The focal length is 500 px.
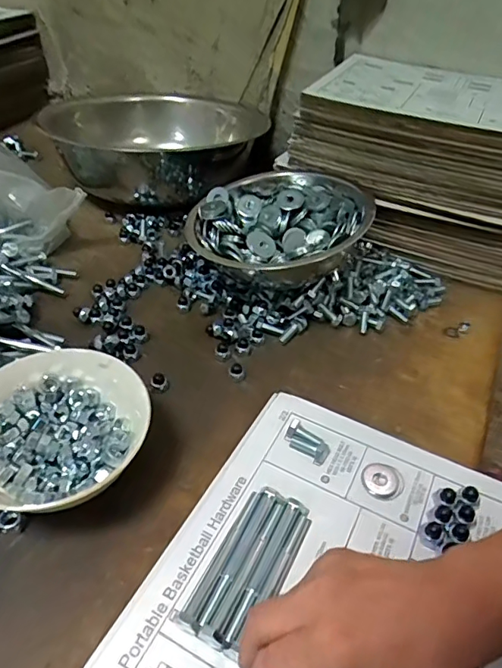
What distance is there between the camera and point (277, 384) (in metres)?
0.508

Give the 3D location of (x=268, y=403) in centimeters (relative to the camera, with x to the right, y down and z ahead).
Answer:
(1.7, 6.5, 46.7)

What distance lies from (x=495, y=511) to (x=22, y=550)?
0.361 m

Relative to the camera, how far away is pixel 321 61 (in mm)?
780

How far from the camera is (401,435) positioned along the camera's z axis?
1.526 feet

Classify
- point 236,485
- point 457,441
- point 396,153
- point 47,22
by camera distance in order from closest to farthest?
point 236,485 → point 457,441 → point 396,153 → point 47,22

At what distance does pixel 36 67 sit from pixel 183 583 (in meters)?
1.086

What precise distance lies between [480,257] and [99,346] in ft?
1.560

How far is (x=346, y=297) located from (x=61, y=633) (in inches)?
16.73

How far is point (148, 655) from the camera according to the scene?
0.307 m

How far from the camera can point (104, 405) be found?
1.404 feet

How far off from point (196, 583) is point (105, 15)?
3.017 ft

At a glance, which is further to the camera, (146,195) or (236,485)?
(146,195)

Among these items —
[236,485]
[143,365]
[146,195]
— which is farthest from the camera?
[146,195]

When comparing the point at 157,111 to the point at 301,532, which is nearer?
the point at 301,532

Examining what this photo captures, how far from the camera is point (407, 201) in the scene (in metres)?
0.617

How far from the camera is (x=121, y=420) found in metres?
0.412

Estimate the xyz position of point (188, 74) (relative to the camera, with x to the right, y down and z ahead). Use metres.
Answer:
(-0.111, -0.462, 0.880)

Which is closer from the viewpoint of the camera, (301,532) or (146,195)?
(301,532)

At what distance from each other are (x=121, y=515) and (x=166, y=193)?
0.489m

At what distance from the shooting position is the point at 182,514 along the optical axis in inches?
15.44

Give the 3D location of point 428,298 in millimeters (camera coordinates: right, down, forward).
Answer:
(221, -45, 616)

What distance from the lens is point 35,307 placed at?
1.884ft
